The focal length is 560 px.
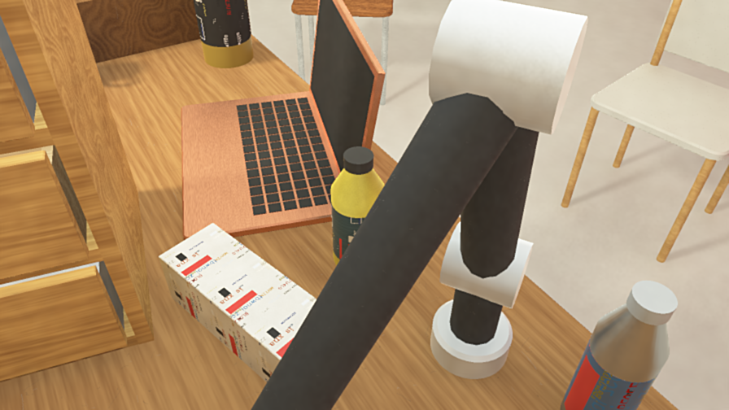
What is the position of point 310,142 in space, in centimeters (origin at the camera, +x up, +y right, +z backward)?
(8.9, -7.7, -80.4)

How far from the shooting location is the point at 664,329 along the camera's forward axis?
15.89 inches

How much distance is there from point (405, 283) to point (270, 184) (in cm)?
45.0

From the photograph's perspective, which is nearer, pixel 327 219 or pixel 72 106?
pixel 72 106

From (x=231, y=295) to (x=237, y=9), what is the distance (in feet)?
1.951

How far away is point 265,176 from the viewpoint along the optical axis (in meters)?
0.745

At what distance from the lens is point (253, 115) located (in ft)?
2.812

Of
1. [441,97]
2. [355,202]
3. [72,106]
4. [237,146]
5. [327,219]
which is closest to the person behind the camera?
[441,97]

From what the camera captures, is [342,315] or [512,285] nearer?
[342,315]

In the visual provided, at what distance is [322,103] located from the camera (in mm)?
825

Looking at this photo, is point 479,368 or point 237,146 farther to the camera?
point 237,146

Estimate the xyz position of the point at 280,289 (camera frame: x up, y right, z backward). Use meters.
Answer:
(-0.079, -0.079, -0.530)

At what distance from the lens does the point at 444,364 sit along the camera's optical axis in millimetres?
532

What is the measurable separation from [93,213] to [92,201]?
0.012 meters

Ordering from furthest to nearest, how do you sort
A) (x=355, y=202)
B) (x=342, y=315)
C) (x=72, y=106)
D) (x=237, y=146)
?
(x=237, y=146), (x=355, y=202), (x=72, y=106), (x=342, y=315)

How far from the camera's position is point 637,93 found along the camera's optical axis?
1.882m

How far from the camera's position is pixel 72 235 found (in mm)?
440

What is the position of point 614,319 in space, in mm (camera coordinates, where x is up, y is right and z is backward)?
(-85, 186, -419)

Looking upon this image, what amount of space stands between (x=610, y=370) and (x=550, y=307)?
0.175 m

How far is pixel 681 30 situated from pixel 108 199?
2.030 meters

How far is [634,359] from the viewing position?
40.8cm

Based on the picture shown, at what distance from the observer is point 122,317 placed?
55.7 cm

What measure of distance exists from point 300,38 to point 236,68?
5.204 feet
